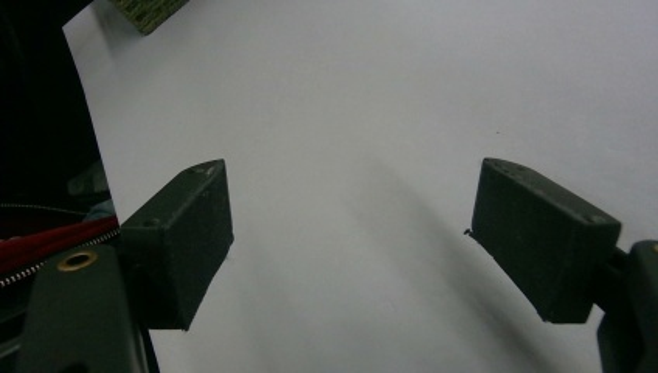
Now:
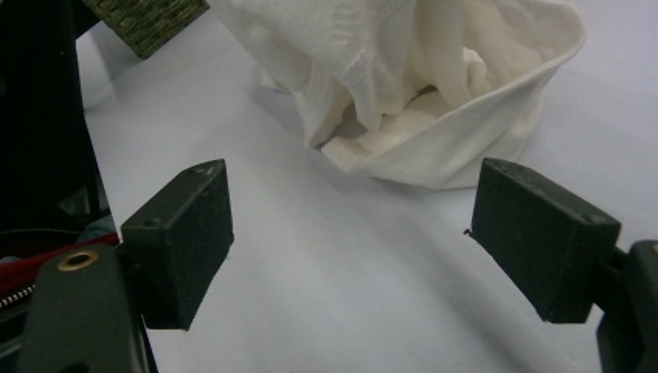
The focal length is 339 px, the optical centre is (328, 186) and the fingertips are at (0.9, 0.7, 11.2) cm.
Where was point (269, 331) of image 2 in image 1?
[273, 331]
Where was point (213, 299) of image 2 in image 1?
[214, 297]
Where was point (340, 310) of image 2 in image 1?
[347, 308]
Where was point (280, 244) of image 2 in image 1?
[284, 240]
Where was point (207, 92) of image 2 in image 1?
[210, 72]
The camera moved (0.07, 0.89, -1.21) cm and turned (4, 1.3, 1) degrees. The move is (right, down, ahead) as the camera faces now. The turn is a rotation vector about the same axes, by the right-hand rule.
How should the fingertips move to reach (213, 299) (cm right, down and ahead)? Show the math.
In image 1: (214, 297)
Lens distortion: small
Without the rotation = (214, 297) rotated by (-4, -1.3, -1) degrees = (204, 327)
Disparity in y = 327 − 299 = 28 px
Pixels from centre = 327 − 186 = 141 px
Depth = (focal length × move down − pixels from centre × move ahead) ÷ disparity = (339 × 0.89 − 141 × (-1.21)) ÷ 28 = (301.71 − (-170.61)) ÷ 28 = 472.32 ÷ 28 = 16.9 cm
Right of the camera = (x − centre x) × depth ÷ focal length = (213 − 328) × 16.9 ÷ 339 = -5.7 cm
Down from the camera = (y − centre y) × depth ÷ focal length = (299 − 186) × 16.9 ÷ 339 = 5.6 cm
Offset = (right, down, depth) − fingertips = (-5.7, 5.6, 16.9) − (0.9, 0.7, 11.2) = (-6.6, 4.9, 5.7) cm
Between the fingers? no
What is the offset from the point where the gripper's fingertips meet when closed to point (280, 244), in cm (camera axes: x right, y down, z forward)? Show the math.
In image 1: (284, 240)
Lens distortion: small
Without the rotation = (284, 240) rotated by (-4, -1.3, -1) degrees = (277, 266)
Disparity in y = 266 − 244 = 22 px
Pixels from centre = 266 − 186 = 80 px
Depth = (focal length × move down − pixels from centre × move ahead) ÷ disparity = (339 × 0.89 − 80 × (-1.21)) ÷ 22 = (301.71 − (-96.8)) ÷ 22 = 398.51 ÷ 22 = 18.1 cm
Right of the camera = (x − centre x) × depth ÷ focal length = (280 − 328) × 18.1 ÷ 339 = -2.6 cm
Down from the camera = (y − centre y) × depth ÷ focal length = (244 − 186) × 18.1 ÷ 339 = 3.1 cm
Offset = (right, down, depth) − fingertips = (-2.6, 3.1, 18.1) − (0.9, 0.7, 11.2) = (-3.5, 2.4, 6.9) cm
Between the fingers? no
